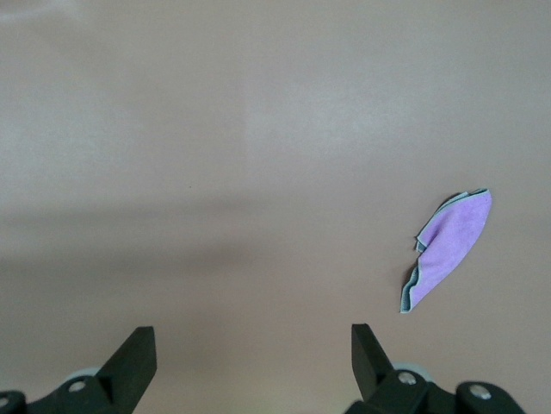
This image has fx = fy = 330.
What's the as-the-crow-flies distance from pixel (252, 343) to pixel (337, 368)? [centimeters]
Answer: 19
How far back from the lens is pixel (298, 399)? [centimeters]
Answer: 70
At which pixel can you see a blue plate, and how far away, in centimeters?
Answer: no blue plate in view
Any towel in view?
Answer: yes
